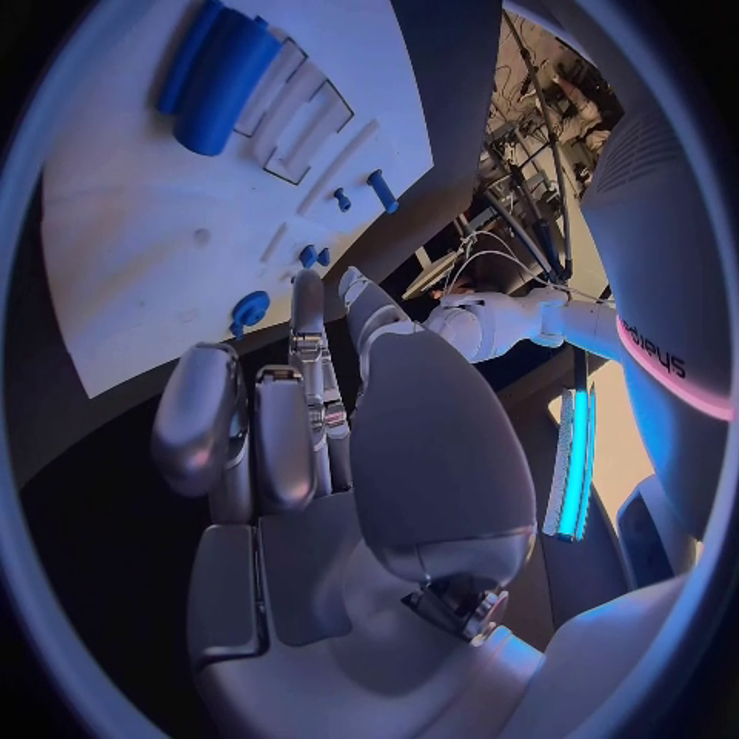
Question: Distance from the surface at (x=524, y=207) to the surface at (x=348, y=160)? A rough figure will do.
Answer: 32 inches

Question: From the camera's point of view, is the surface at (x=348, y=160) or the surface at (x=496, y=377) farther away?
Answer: the surface at (x=496, y=377)

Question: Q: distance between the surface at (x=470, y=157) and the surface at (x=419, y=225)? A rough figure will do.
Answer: 8 inches

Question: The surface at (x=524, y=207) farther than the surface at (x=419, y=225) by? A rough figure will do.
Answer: 3 inches

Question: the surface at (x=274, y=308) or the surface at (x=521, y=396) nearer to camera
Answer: the surface at (x=274, y=308)

